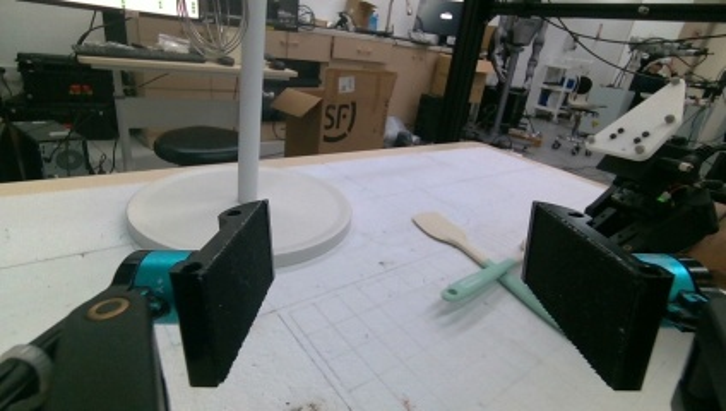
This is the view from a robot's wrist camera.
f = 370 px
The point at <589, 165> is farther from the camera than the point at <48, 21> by 1.1 m.
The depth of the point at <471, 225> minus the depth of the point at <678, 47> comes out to -3.8 m.
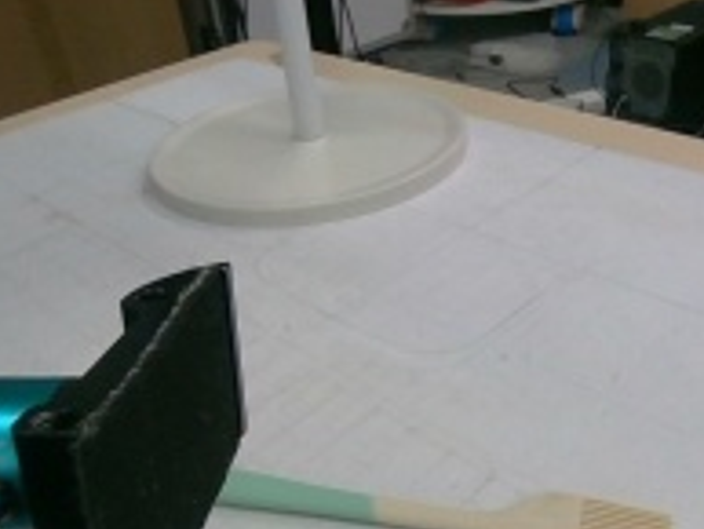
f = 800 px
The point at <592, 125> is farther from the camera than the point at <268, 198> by 0.1 m.
